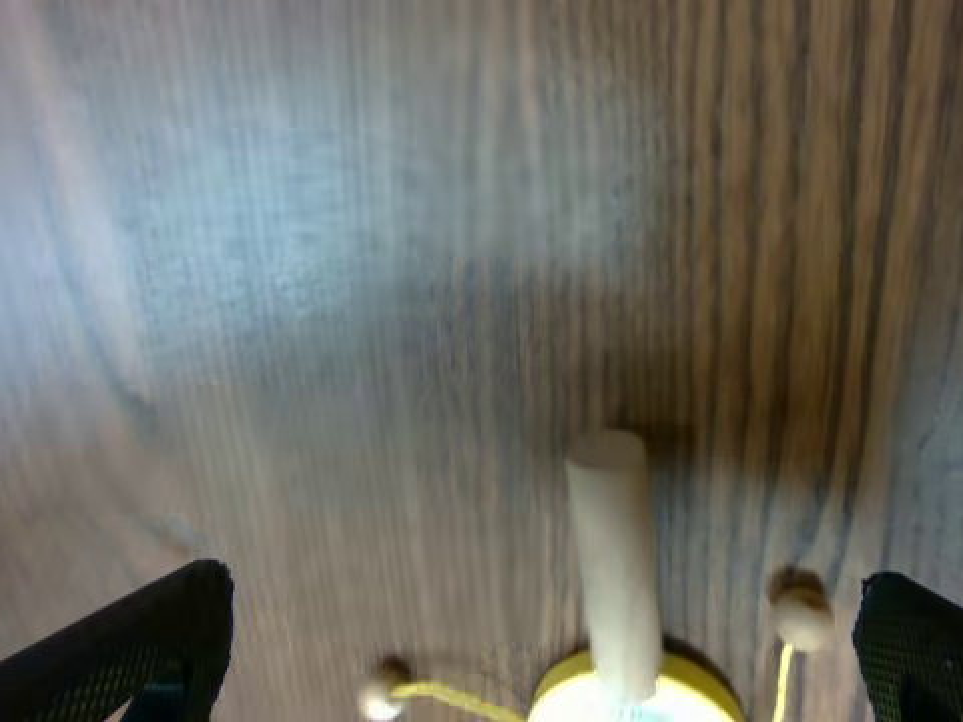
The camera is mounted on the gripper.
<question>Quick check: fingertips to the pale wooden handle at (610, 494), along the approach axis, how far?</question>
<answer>Approximately 26 mm.</answer>
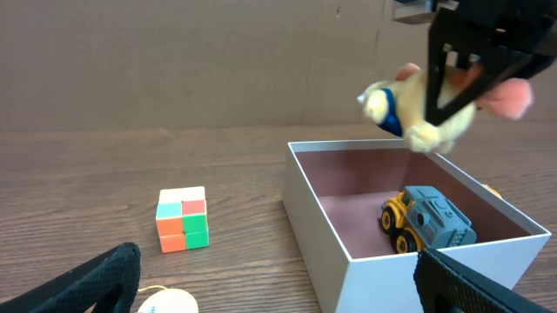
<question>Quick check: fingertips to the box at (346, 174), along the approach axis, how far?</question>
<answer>Approximately 281 mm.</answer>
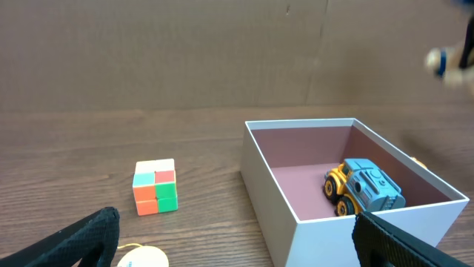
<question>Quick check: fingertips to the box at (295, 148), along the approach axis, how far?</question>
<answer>Approximately 281 mm.</answer>
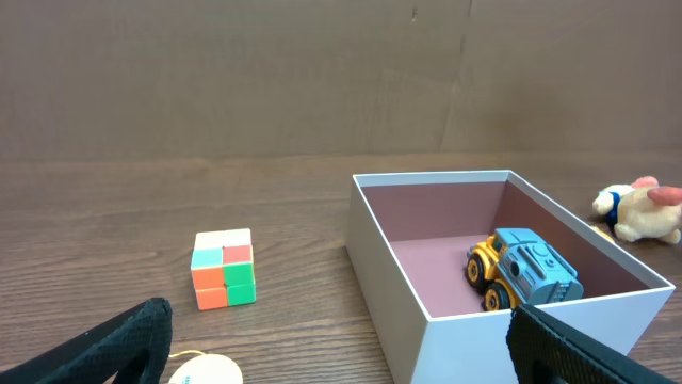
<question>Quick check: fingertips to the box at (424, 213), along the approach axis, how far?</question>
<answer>Approximately 281 mm.</answer>
